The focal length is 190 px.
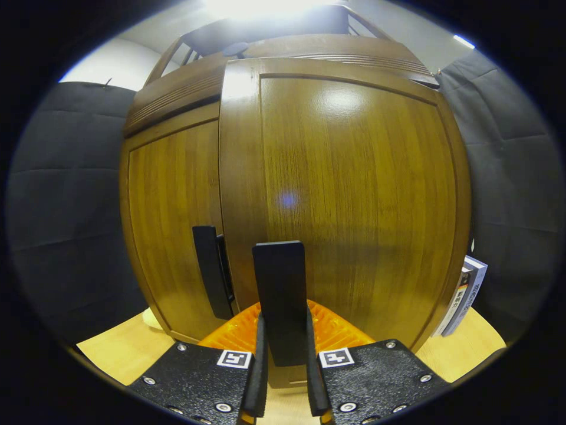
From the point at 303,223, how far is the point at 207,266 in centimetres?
12.0

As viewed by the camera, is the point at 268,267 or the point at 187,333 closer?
the point at 268,267

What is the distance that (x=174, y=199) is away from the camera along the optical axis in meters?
0.24

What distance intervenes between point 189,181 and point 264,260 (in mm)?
181

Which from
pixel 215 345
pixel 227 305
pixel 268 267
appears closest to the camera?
pixel 215 345

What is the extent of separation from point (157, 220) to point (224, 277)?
0.15 m

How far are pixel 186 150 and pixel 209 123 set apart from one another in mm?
52

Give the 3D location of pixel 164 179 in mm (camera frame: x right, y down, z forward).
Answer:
(-174, -56, 237)

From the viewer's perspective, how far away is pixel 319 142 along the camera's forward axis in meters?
0.16

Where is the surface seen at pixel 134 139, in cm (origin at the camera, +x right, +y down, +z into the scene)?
(-27.2, -15.4, 24.4)

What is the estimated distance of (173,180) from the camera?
23.4 cm

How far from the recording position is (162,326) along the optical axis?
0.968ft

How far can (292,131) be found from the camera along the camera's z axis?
16.0 centimetres

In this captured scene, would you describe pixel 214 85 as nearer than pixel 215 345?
No

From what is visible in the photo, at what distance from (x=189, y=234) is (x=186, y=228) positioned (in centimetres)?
1.1

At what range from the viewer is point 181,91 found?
0.22 metres

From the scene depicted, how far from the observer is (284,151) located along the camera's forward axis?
163 millimetres

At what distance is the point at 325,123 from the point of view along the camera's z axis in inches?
6.17

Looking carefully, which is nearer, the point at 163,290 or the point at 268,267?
the point at 268,267

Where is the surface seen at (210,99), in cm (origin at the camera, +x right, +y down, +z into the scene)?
(-10.3, -18.3, 21.1)

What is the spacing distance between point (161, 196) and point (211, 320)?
239mm

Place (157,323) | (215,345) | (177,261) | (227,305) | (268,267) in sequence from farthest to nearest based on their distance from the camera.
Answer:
1. (157,323)
2. (177,261)
3. (227,305)
4. (268,267)
5. (215,345)

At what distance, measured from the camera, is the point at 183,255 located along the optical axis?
24.3cm
